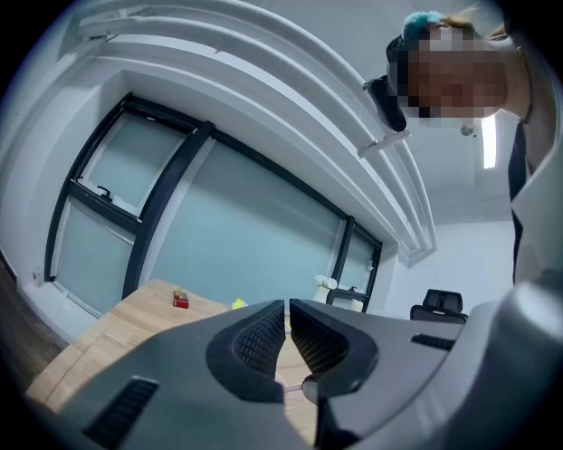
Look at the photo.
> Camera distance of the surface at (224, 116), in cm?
Approximately 72.9 cm
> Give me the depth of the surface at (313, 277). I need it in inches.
Approximately 48.2 in
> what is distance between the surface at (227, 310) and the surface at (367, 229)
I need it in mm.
Approximately 1765 mm
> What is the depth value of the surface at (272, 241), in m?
Approximately 1.063 m
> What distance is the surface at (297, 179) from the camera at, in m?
Approximately 1.169 m
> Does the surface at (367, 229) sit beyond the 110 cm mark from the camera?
Yes
